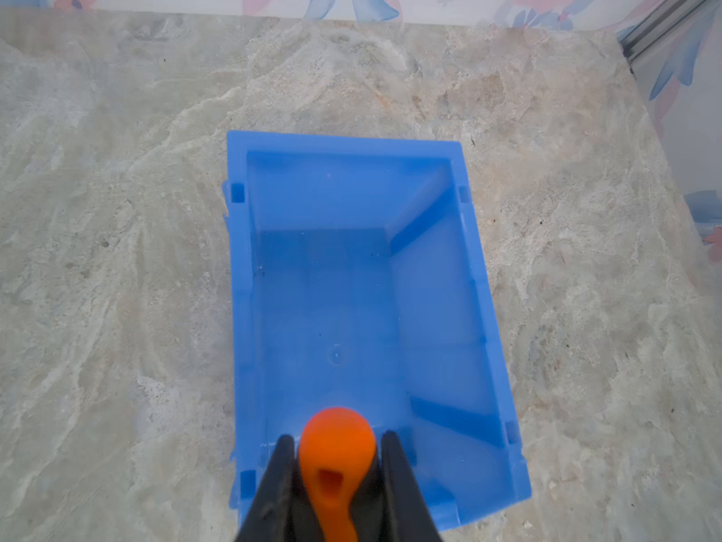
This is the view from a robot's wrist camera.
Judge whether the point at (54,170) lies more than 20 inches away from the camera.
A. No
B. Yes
A. No
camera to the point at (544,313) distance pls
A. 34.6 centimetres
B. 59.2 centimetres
A. 34.6 centimetres
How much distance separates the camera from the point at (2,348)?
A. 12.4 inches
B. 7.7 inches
B. 7.7 inches
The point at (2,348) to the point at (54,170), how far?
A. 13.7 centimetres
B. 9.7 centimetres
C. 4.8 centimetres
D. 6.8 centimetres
A. 13.7 centimetres
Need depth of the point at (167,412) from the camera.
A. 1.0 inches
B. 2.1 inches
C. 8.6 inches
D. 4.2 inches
C. 8.6 inches
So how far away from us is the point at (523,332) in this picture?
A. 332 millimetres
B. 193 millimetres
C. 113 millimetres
A. 332 millimetres
